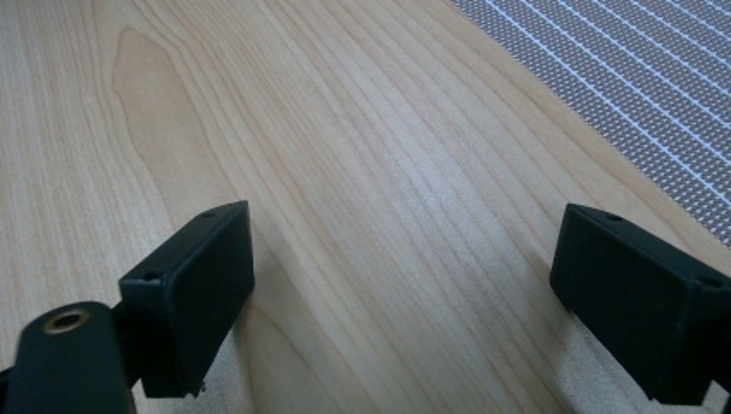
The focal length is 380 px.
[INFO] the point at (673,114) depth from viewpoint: 16.3 centimeters
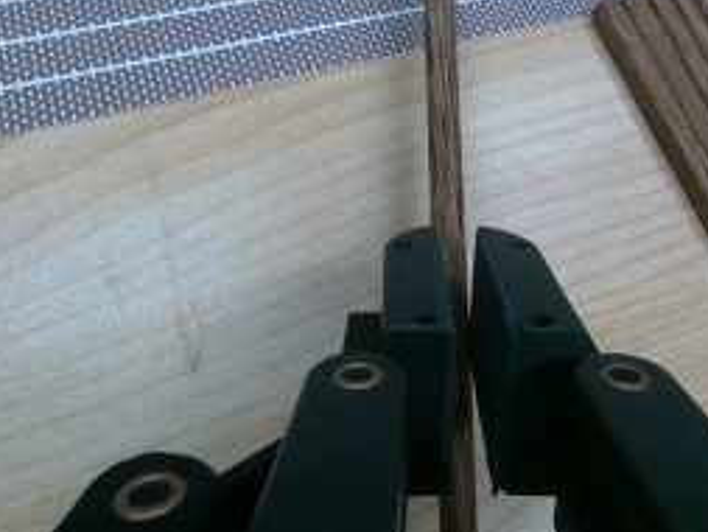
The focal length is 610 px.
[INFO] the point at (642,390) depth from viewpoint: 6.8 centimeters
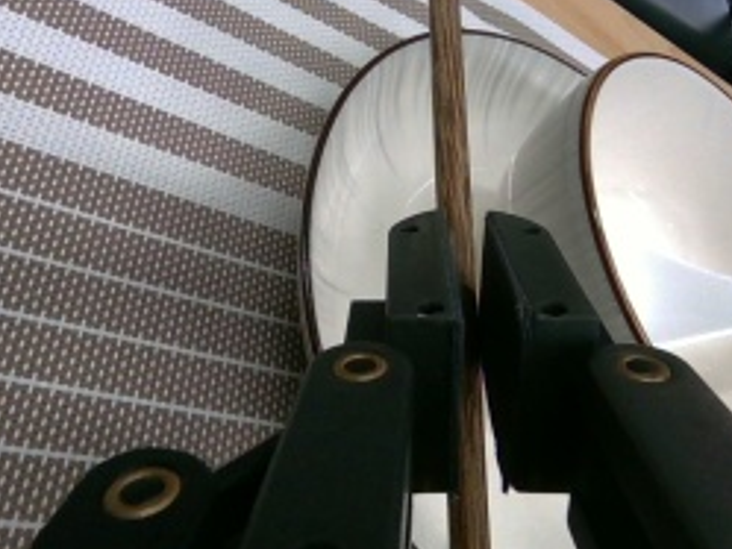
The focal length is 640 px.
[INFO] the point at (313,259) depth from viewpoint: 13.9 centimeters
